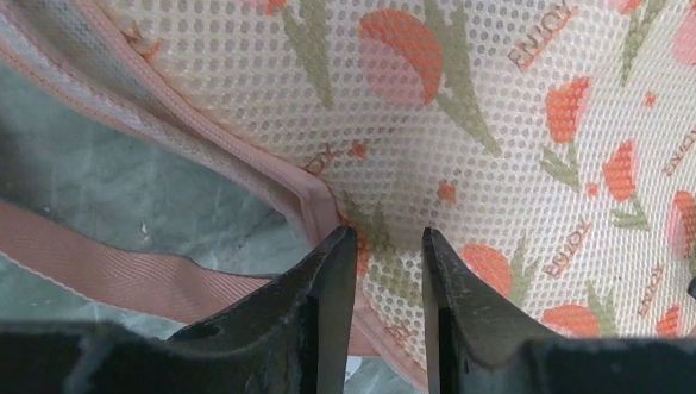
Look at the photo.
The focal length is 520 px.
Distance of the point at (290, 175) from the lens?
about 5.5 inches
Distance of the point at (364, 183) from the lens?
about 5.7 inches
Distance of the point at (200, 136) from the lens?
about 5.3 inches
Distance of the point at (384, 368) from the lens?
about 8.3 inches
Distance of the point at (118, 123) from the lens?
about 5.2 inches
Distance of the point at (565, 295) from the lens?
about 6.9 inches
